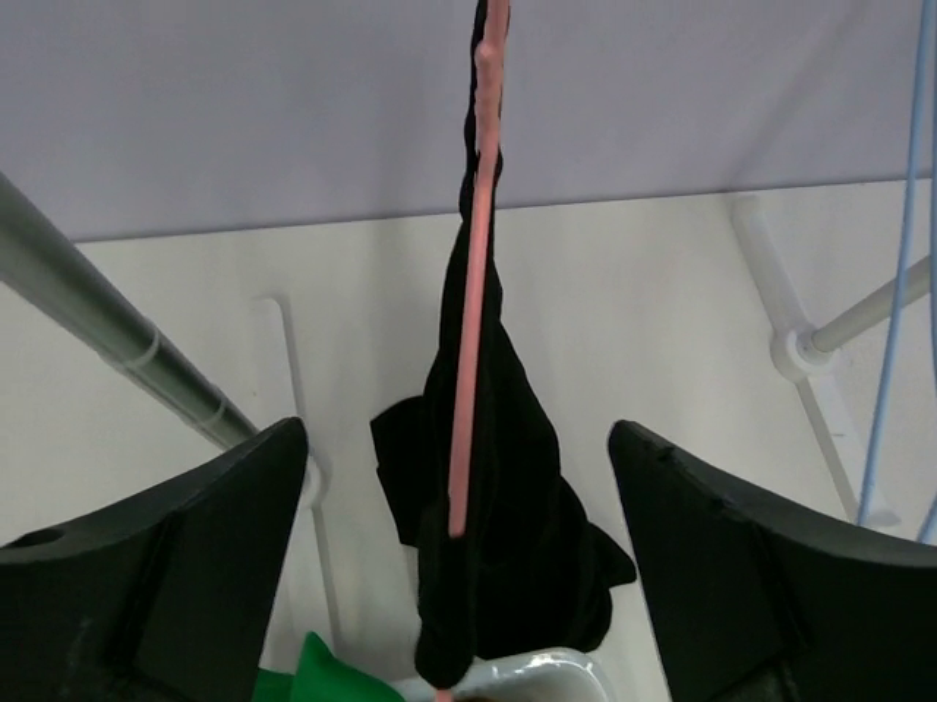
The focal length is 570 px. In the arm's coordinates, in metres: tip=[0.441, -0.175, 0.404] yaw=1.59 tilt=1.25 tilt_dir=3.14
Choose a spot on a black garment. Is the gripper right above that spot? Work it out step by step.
Black garment: pixel (519, 585)
Going straight down, the gripper lands at: (434, 542)
Error right in the image ~ 0.065 m
Error up in the image ~ -0.037 m
Image right, in the arm's axes = (cos(yaw), sin(yaw)) = (cos(1.59), sin(1.59)) = (-0.019, 1.000)
Image up, in the arm's axes = (-sin(yaw), cos(yaw)) = (-1.000, -0.019)
Move = error right * image right + error up * image up = 0.065 * (-0.019, 1.000) + (-0.037) * (-1.000, -0.019) = (0.036, 0.066) m
Target = tip + move = (0.441, -0.175) + (0.036, 0.066) = (0.477, -0.109) m
Distance to move = sqrt(0.036**2 + 0.066**2) = 0.075 m
Lined up (within 0.02 m)? 0.075 >= 0.02, so no
